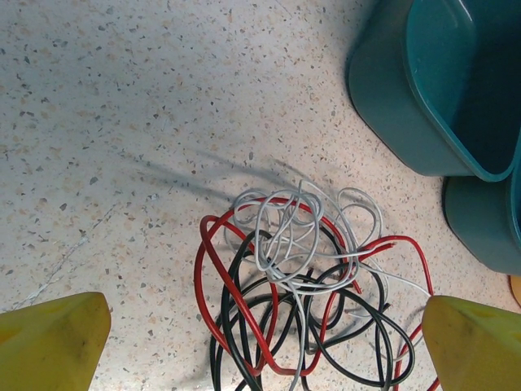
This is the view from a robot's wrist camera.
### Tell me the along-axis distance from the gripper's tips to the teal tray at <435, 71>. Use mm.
The teal tray at <435, 71>: 282 millimeters.

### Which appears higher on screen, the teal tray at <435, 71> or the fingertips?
In the picture, the teal tray at <435, 71> appears higher than the fingertips.

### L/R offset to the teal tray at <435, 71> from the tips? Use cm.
Approximately 17 centimeters to the right.

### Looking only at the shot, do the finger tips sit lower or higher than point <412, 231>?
The finger tips are lower in the shot.

